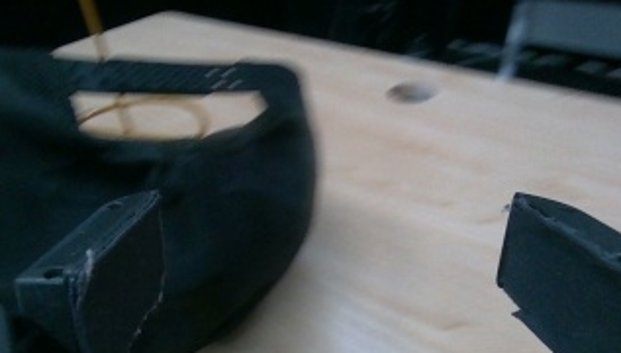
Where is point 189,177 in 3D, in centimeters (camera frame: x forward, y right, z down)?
(16.3, -4.7, 0.0)

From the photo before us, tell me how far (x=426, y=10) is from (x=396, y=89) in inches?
70.86

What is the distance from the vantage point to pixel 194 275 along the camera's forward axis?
0.159 m

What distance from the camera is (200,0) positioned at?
1.583 metres

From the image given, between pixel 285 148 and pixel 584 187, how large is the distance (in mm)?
280

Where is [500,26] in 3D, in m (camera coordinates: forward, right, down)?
(2.000, 0.859, -0.679)

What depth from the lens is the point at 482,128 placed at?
0.426 m

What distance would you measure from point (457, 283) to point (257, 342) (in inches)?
5.17

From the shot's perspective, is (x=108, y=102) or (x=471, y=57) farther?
(x=471, y=57)

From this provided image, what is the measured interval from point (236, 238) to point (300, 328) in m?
0.104

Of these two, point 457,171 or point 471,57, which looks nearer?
point 457,171

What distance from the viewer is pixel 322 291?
270 mm

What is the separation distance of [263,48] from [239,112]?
20.4cm

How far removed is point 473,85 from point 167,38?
1.556 feet

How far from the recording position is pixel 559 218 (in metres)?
0.083

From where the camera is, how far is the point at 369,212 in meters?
0.330

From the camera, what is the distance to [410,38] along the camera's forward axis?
2172 millimetres

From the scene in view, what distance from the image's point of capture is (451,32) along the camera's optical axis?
5.847 feet

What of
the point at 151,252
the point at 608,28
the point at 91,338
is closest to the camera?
the point at 91,338

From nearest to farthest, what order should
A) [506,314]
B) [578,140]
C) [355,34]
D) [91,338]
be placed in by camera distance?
[91,338] → [506,314] → [578,140] → [355,34]

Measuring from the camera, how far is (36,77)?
17.2 cm

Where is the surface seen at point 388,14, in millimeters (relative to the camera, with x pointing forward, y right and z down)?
(1975, 351, -729)

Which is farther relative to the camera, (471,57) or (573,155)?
(471,57)
